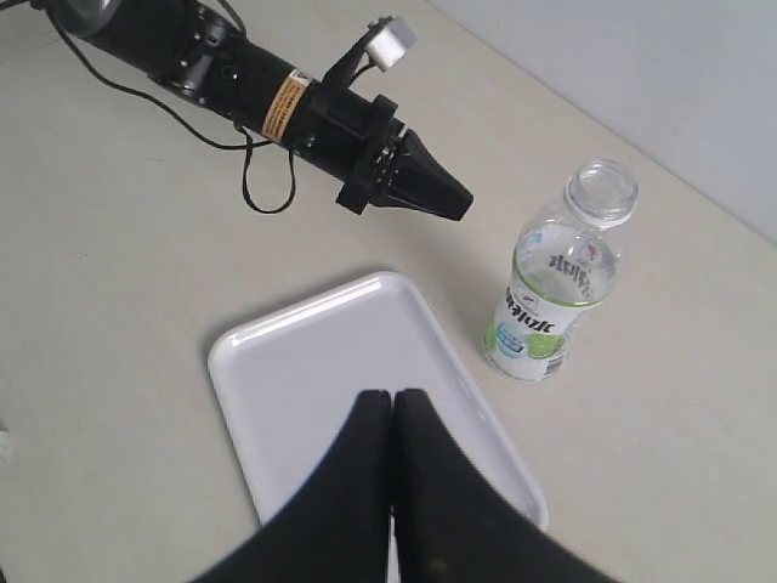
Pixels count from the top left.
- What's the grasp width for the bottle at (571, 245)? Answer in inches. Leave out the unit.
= 2.6
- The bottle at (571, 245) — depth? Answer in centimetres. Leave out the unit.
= 37.3
